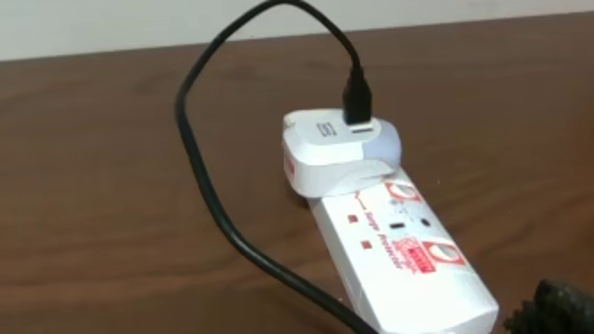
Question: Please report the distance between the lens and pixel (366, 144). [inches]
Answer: Pixel (366, 144) sits about 13.8 inches away.

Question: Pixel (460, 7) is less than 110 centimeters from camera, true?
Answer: yes

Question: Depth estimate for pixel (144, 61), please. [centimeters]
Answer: Somewhere near 57.2 centimeters.

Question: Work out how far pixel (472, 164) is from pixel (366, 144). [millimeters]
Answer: Roughly 122 millimeters.

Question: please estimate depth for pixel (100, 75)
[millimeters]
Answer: Depth: 543 millimeters.

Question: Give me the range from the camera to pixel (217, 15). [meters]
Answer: Roughly 0.600 meters.

